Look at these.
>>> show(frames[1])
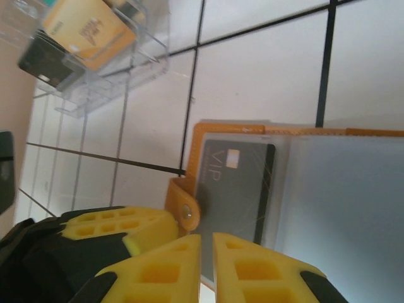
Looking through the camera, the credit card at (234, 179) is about six inches away.
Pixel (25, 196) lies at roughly twenty inches from the camera.
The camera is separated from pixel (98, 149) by twelve inches.
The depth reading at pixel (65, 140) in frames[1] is fifteen inches.
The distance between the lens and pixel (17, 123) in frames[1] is twenty-two inches.
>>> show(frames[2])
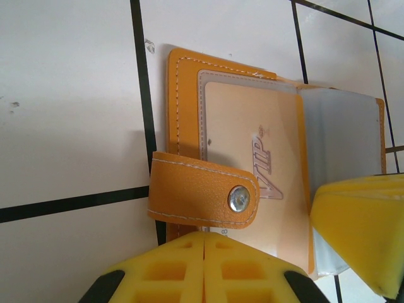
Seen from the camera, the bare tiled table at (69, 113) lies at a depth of three inches.
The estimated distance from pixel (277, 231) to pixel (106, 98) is three inches.
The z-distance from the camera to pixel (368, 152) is six inches.
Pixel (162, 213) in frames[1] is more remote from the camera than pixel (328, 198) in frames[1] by two inches.
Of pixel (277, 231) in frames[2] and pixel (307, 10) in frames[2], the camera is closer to pixel (277, 231) in frames[2].
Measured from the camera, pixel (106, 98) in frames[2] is three inches away.
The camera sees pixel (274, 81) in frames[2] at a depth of five inches.
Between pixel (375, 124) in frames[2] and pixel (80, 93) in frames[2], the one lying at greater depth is pixel (375, 124) in frames[2].
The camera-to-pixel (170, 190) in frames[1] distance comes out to seven inches.
